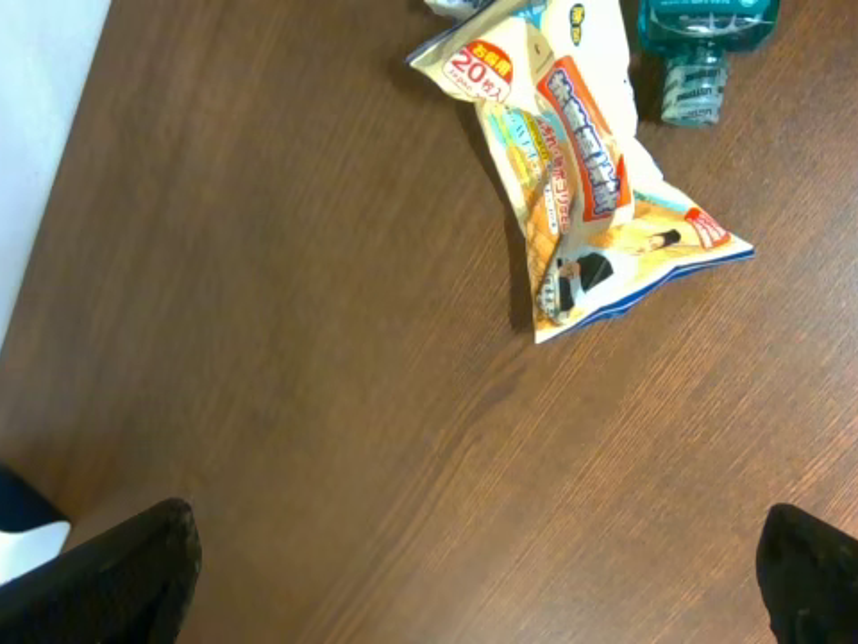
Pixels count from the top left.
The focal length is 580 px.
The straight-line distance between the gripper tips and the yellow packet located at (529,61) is 0.273 m.
